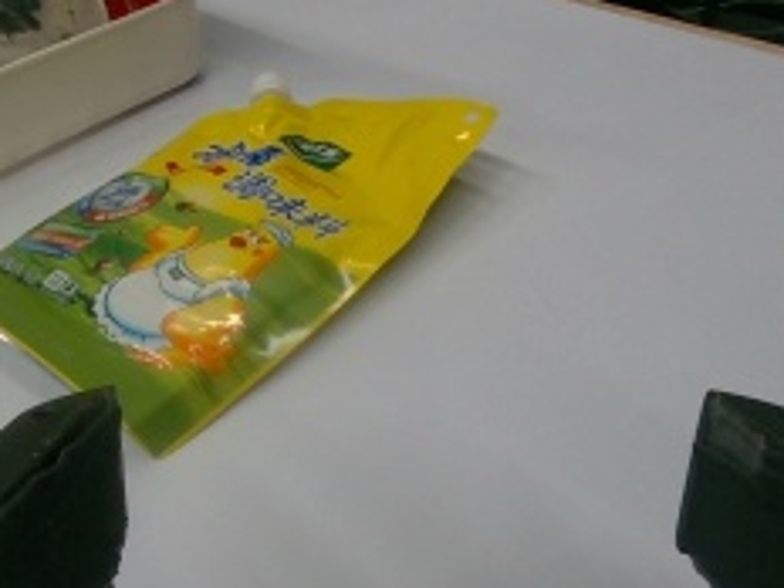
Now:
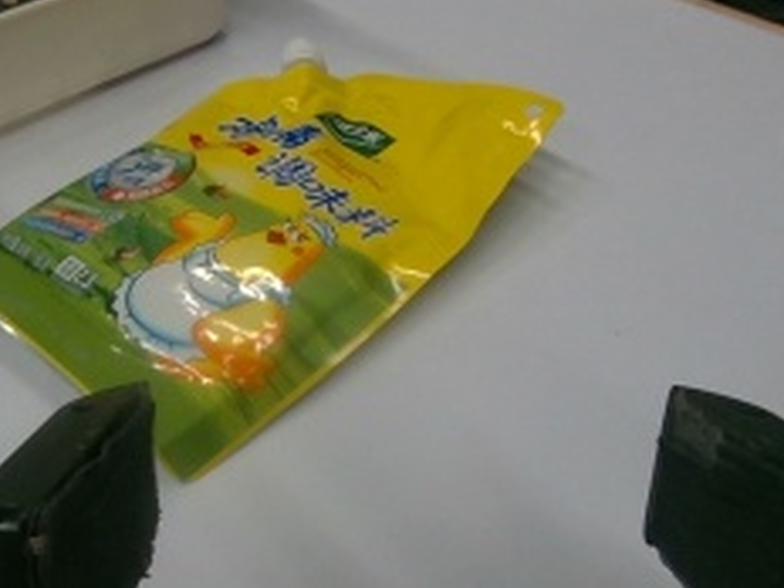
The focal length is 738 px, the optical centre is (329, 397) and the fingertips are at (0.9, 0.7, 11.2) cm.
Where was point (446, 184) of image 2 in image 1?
[394, 188]
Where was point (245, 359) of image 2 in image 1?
[208, 347]
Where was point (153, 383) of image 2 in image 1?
[122, 381]
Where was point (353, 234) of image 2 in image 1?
[308, 236]
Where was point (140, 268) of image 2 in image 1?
[117, 276]
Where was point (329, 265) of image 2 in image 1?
[285, 263]
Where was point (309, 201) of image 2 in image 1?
[269, 210]
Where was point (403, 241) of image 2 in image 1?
[354, 239]
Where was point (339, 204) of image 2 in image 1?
[296, 211]
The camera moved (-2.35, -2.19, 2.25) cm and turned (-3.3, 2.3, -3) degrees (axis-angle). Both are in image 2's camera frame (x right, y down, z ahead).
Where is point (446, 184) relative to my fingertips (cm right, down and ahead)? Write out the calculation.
In image 1: (394, 188)
Lens distortion: small
Without the rotation = (394, 188) rotated by (3.3, -2.3, 3) degrees = (377, 145)
Parallax in x = 377 - 446 = -69 px
Pixels from centre = 377 - 329 = 48 px
Depth = (focal length * move right - pixels from centre * move ahead) / parallax = (738 * (-2.35) - 48 * 2.25) / (-69) = (-1734.3 - 108) / (-69) = -1842.3 / (-69) = 26.7 cm
Right of the camera = (x - centre x) * depth / focal length = (446 - 329) * 26.7 / 738 = 4.2 cm
Down from the camera = (y - centre y) * depth / focal length = (184 - 397) * 26.7 / 738 = -7.7 cm
From the fingertips = (right, down, depth) - fingertips = (4.2, -7.7, 26.7) - (0.9, 0.7, 11.2) = (3.3, -8.4, 15.5) cm
Between the fingers? no
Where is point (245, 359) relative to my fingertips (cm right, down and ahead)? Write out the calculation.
In image 1: (208, 347)
Lens distortion: small
Without the rotation = (208, 347) rotated by (3.3, -2.3, 3) degrees = (181, 296)
Parallax in x = 181 - 245 = -64 px
Pixels from centre = 181 - 329 = -148 px
Depth = (focal length * move right - pixels from centre * move ahead) / parallax = (738 * (-2.35) - (-148) * 2.25) / (-64) = (-1734.3 - (-333)) / (-64) = -1401.3 / (-64) = 21.9 cm
Right of the camera = (x - centre x) * depth / focal length = (245 - 329) * 21.9 / 738 = -2.5 cm
Down from the camera = (y - centre y) * depth / focal length = (359 - 397) * 21.9 / 738 = -1.1 cm
From the fingertips = (right, down, depth) - fingertips = (-2.5, -1.1, 21.9) - (0.9, 0.7, 11.2) = (-3.4, -1.8, 10.7) cm
Between the fingers? no
